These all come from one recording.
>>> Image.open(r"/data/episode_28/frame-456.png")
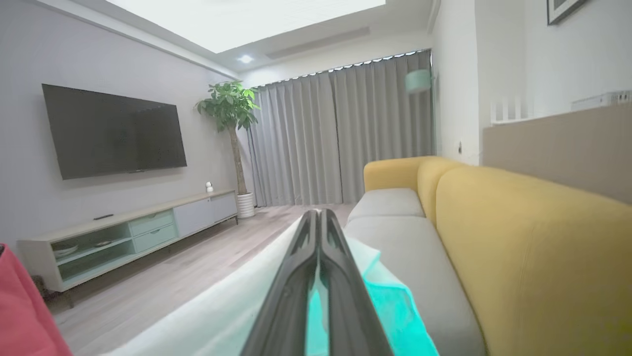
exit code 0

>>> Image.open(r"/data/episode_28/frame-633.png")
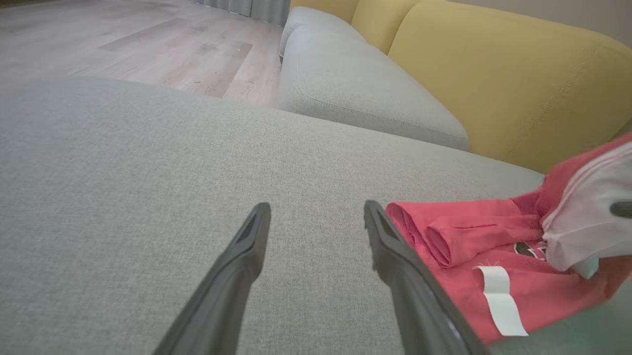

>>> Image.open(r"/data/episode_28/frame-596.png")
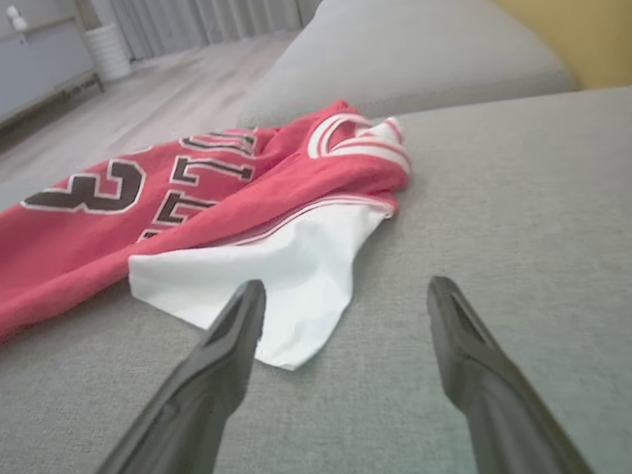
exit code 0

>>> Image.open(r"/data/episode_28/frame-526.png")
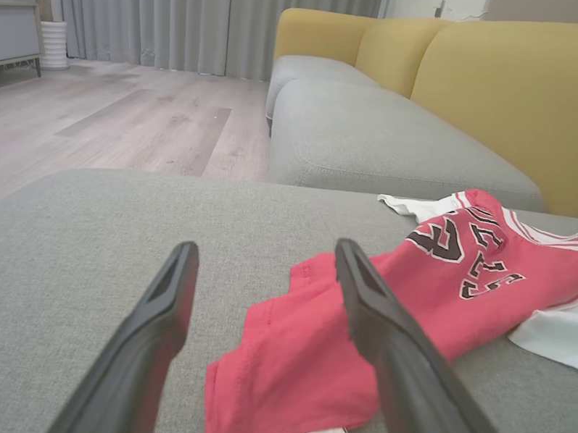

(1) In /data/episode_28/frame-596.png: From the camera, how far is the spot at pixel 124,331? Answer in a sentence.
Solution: I'd estimate 24 cm.
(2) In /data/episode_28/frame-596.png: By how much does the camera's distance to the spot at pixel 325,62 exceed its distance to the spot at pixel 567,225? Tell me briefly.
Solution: 52 cm behind.
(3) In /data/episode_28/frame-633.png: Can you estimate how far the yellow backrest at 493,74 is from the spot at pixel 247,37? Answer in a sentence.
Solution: It's about 216 cm.
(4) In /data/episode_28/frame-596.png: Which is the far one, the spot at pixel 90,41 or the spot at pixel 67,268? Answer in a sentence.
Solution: The spot at pixel 90,41 is further away.
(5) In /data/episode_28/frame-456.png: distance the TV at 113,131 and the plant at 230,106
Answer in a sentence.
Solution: That's roughly 155 cm.
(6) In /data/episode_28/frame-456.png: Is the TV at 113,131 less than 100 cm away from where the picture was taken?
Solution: no
